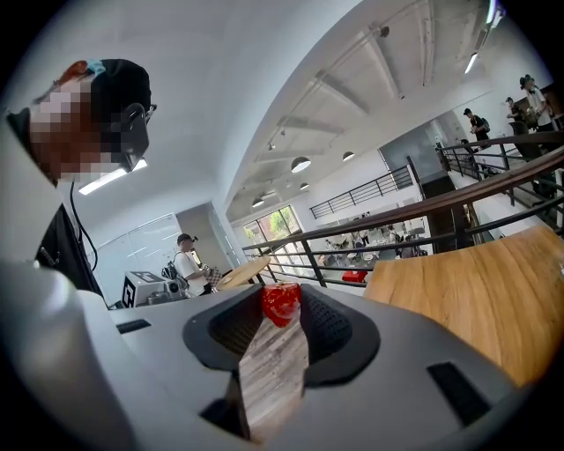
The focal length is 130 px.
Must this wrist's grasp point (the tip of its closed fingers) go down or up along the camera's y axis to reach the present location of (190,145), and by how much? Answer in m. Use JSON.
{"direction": "up", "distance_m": 1.318}

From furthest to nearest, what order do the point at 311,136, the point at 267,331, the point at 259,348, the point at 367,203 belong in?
the point at 367,203 → the point at 311,136 → the point at 267,331 → the point at 259,348

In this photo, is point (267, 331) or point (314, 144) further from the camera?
point (314, 144)

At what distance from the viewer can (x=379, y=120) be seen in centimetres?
247.8

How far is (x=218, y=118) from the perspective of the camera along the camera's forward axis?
121.1cm

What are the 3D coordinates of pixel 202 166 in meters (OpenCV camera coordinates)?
(-1.445, -1.098, 2.063)

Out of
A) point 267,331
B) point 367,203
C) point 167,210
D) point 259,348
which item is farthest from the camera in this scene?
point 367,203

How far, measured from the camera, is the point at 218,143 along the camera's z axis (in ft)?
4.863

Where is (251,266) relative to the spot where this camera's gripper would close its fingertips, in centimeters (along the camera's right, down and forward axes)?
(-43.3, 48.9, 169.2)

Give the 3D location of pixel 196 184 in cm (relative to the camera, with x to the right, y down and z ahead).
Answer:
(-150.4, -75.0, 204.9)

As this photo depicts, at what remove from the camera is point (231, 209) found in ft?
13.712

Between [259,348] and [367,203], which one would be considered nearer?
[259,348]

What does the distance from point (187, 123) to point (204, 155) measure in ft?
2.328

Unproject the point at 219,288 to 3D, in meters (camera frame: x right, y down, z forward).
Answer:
(-0.761, 0.733, 1.445)

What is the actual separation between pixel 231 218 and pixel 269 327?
350.9cm

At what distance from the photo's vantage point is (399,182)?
2.978 meters

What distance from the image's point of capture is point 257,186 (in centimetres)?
434.4

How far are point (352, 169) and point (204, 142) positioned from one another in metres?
4.128

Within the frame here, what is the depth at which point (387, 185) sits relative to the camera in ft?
10.732

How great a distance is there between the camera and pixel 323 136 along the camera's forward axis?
3052 mm

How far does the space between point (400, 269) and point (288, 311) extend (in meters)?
0.689

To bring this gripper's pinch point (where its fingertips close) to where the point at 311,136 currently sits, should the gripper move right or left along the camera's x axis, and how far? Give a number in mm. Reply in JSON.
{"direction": "right", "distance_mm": 697}

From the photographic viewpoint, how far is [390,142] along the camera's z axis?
269.9cm

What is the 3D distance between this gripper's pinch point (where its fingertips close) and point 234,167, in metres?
1.527

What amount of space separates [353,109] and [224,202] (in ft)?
11.458

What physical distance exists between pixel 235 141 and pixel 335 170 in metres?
4.149
